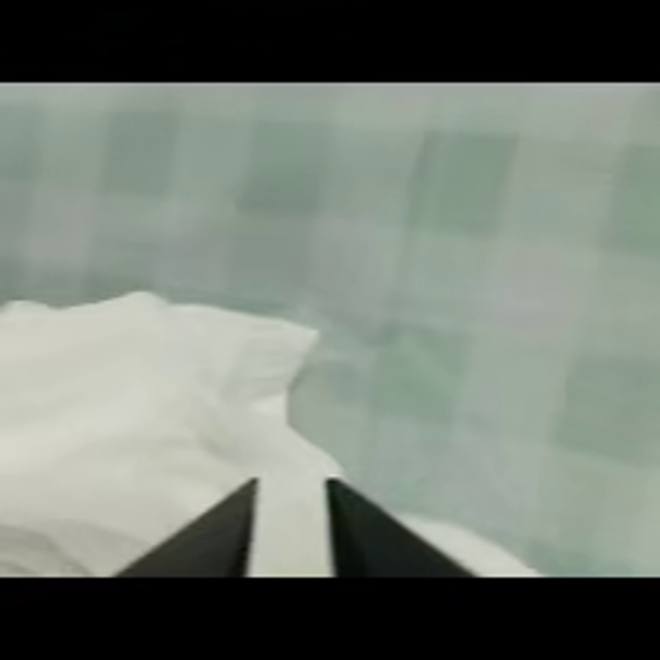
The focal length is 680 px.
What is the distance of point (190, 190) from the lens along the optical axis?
1.080 feet

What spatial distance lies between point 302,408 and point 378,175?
11.0cm

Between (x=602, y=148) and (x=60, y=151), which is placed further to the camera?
(x=60, y=151)

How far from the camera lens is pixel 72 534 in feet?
1.03

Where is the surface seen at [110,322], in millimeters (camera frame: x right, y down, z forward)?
(-89, -23, 340)

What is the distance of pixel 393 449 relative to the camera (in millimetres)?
299

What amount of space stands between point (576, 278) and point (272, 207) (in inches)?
5.35

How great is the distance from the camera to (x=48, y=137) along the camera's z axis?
1.170 ft

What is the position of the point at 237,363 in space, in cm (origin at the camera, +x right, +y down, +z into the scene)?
(-2.3, -0.2, 32.0)

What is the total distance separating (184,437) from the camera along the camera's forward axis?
0.32m

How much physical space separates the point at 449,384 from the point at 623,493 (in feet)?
0.26

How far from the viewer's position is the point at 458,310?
287mm

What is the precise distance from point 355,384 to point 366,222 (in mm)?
72

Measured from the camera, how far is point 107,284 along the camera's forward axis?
348mm

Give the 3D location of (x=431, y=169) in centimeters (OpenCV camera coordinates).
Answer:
(6.2, -8.5, 28.9)

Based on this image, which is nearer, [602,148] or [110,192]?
[602,148]

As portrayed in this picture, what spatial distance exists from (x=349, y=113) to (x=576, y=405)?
158mm

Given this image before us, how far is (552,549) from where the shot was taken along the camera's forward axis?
27.8 centimetres

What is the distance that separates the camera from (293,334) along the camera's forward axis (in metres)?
0.31

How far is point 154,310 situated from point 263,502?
108 mm
